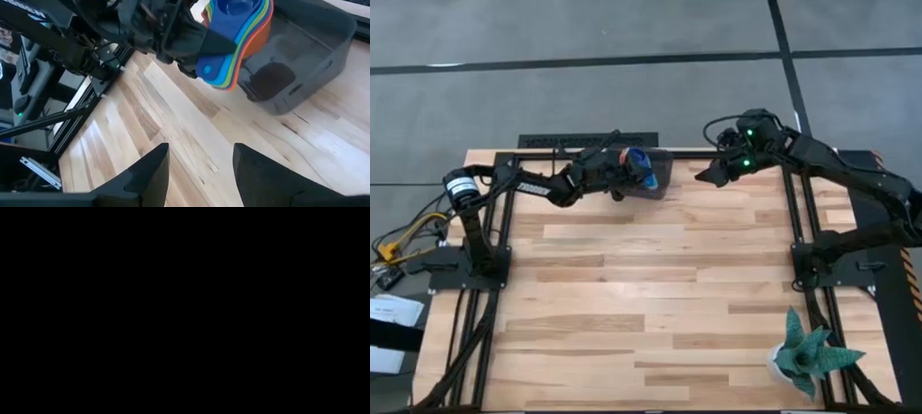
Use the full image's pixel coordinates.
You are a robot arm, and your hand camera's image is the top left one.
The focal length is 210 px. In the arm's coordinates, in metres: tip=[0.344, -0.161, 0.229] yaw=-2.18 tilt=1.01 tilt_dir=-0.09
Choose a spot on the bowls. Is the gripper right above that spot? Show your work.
Bowls: pixel (244, 26)
Spot straight below the gripper: (300, 196)
Offset right in the image: about 0.010 m (as if seen from straight overhead; perspective puts the point's pixel left of the landing spot)
Offset up in the image: about 0.166 m
Image right, in the arm's axes = (cos(yaw), sin(yaw)) = (cos(-2.18), sin(-2.18)) = (-0.572, -0.820)
Image up, in the arm's axes = (-sin(yaw), cos(yaw)) = (0.820, -0.572)
Move = offset right * image right + offset up * image up = 0.010 * (-0.572, -0.820) + 0.166 * (0.820, -0.572) = (0.130, -0.103) m
Target = tip + move = (0.344, -0.161) + (0.130, -0.103) = (0.474, -0.264) m
Distance to move = sqrt(0.130^2 + (-0.103)^2) = 0.166 m
Lined up (within 0.02 m)? 0.166 >= 0.02, so no
